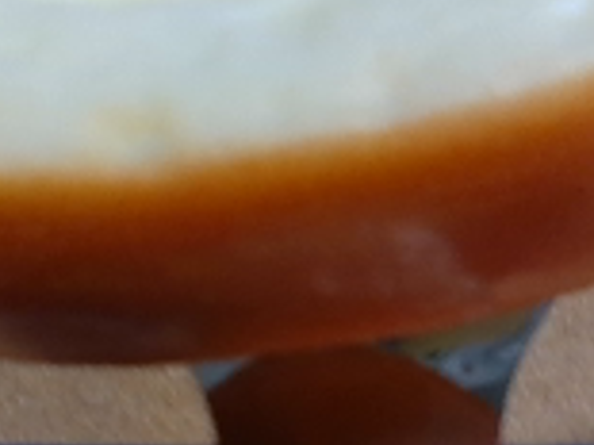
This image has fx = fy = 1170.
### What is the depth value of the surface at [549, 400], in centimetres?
Estimated at 32.6 cm.

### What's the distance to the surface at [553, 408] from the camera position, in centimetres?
Depth: 32.5 cm.

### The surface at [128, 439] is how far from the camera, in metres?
The depth is 0.321 m.

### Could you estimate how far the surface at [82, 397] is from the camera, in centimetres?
Roughly 32.7 cm from the viewpoint.

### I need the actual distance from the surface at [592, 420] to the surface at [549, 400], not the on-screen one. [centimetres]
Approximately 1.2 cm.

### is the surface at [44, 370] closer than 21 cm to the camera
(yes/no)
no

